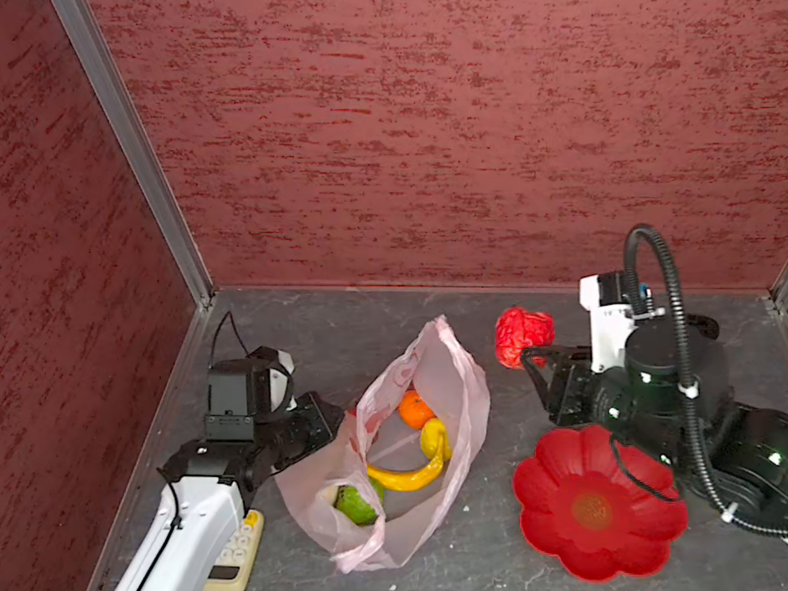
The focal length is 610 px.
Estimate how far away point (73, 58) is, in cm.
86.9
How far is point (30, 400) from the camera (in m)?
0.785
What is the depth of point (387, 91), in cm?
93.8
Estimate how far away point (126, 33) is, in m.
0.882
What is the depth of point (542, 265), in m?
1.223
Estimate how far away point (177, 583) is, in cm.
47.1
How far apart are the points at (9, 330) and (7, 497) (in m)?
0.206
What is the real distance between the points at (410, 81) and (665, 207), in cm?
50.9
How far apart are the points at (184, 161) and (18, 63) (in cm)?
29.7
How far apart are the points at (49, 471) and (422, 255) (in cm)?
70.5
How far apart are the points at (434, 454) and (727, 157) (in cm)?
70.0
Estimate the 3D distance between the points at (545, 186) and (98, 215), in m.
0.722
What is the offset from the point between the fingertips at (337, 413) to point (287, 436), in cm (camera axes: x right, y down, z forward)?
-2.8, 1.2, -13.9
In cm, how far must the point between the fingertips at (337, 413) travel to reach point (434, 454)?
17.5
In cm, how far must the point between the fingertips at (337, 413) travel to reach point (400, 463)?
17.6
